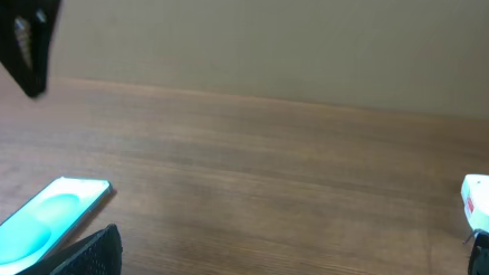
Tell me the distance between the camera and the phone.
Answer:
34.0 cm.
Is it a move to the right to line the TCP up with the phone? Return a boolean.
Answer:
False
